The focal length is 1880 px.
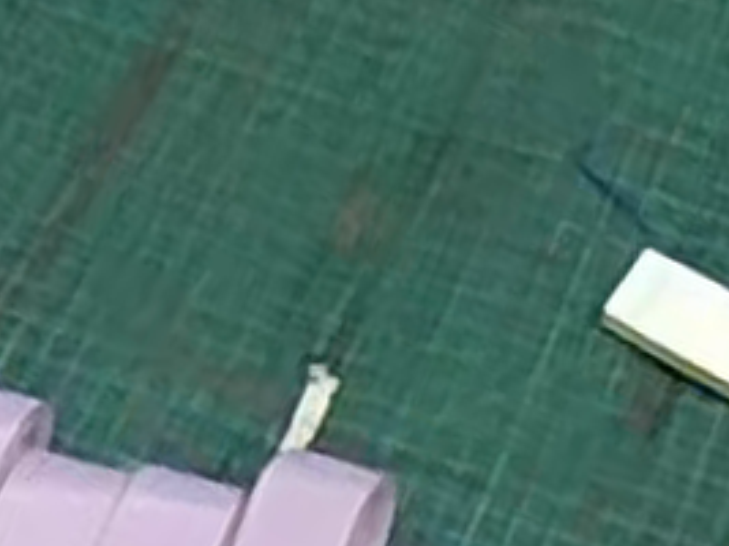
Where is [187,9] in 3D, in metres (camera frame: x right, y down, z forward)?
(-0.055, -0.082, 0.597)

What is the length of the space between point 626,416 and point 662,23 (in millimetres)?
134

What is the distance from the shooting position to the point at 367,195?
0.556 m

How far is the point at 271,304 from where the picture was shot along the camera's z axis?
0.539 metres

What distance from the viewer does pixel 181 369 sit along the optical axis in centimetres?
52.9

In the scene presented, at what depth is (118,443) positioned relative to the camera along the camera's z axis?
20.43 inches

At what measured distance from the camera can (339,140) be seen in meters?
0.567

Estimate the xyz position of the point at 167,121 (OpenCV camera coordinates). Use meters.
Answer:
(-0.058, -0.046, 0.576)

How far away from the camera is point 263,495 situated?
0.495m

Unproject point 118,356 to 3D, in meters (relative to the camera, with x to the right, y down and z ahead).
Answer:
(-0.067, 0.023, 0.533)

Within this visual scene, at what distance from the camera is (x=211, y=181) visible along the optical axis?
0.563m

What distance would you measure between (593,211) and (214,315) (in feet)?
0.368

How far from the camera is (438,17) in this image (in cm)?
58.4

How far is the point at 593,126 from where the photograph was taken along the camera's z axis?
556mm
